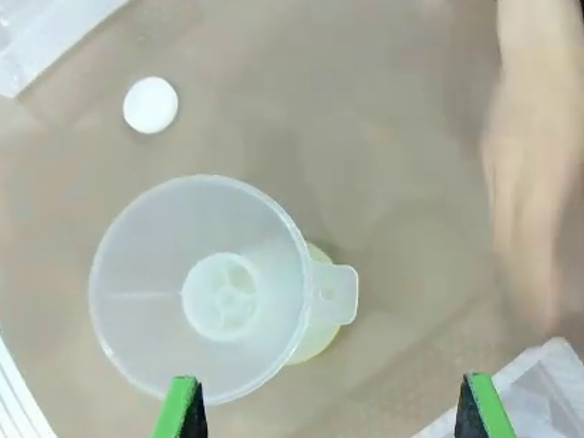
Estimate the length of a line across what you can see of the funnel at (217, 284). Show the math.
Real span ≈ 10.0 cm
Edge pixels: (126, 376), (288, 214)
Apparent span = √((288 - 126)² + (376 - 214)²) = 229 px
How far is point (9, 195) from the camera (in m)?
0.484
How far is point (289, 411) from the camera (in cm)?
42.1
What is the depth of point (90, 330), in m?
0.454
